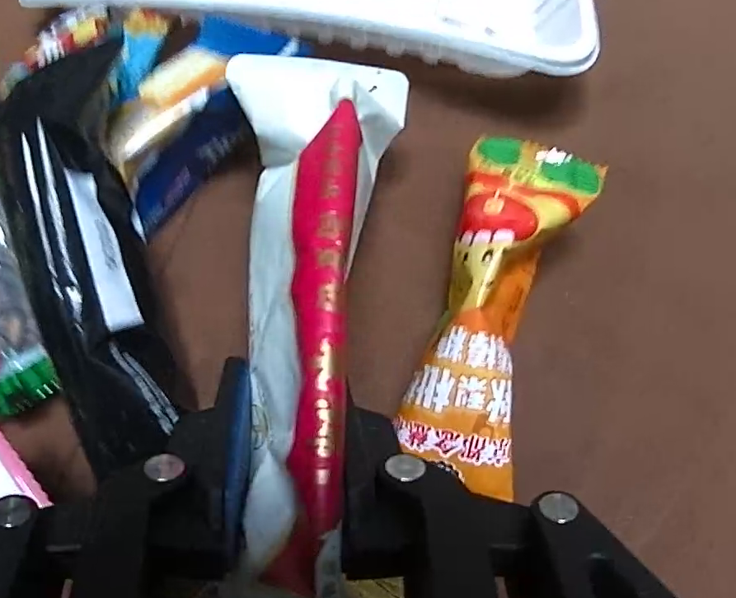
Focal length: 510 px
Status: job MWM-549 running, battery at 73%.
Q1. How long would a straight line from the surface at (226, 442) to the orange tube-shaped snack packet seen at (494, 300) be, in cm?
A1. 7.4 cm

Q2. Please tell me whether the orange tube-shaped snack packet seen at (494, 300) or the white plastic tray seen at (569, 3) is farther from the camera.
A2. the white plastic tray

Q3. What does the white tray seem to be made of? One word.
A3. Plastic

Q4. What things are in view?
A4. Several wrapped packets, a white tray, a brown surface and black gripper jaws.

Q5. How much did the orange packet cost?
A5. Can't tell from the photo.

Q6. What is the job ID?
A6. MWM-549

